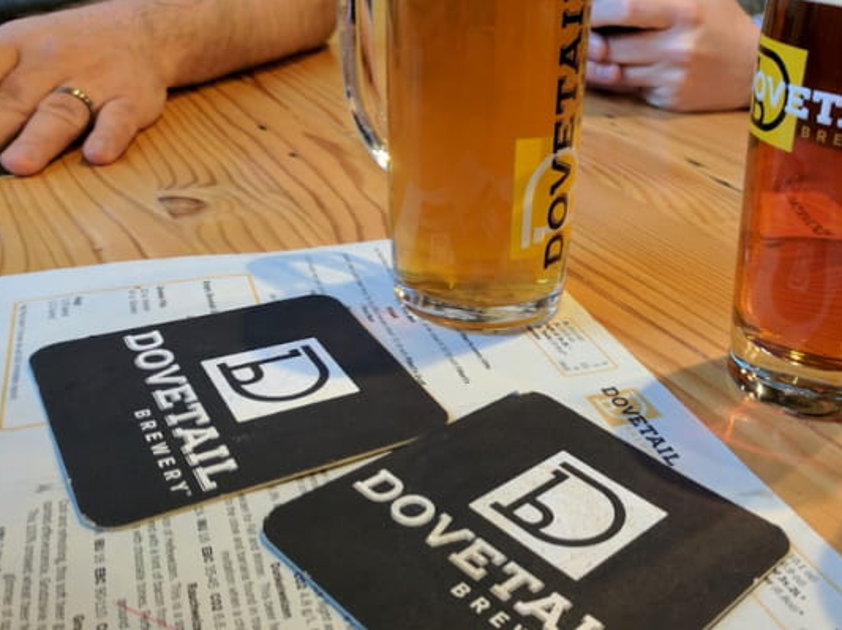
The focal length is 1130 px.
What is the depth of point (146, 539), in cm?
25.6
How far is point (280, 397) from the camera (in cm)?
30.8
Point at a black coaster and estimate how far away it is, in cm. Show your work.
Pixel: (223, 405)
Edges: (52, 430), (413, 379)
Apparent span = √((413 - 52)² + (430 - 379)²) = 365 px
Real span ≈ 9.8 cm
Depth = focal length · real span / apparent span = 1130 · 9.8 / 365 = 30.3 cm
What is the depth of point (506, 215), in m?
0.346
